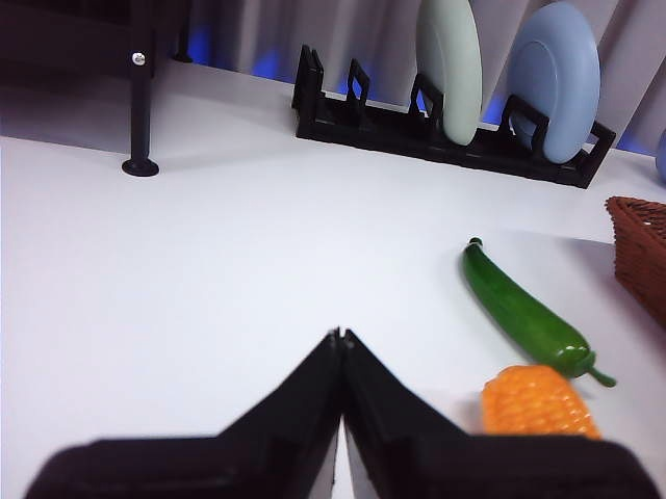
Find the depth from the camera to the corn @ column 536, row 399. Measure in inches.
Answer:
8.5 in, roughly.
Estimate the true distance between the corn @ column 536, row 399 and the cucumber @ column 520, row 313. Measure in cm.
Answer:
About 11.0 cm.
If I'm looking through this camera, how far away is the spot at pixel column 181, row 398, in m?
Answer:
About 0.234 m from the camera.
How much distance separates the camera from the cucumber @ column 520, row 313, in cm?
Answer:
It's 31.9 cm away.
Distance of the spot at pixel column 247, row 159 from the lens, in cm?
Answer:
Looks like 47.5 cm.
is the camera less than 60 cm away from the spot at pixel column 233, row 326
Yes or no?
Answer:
yes
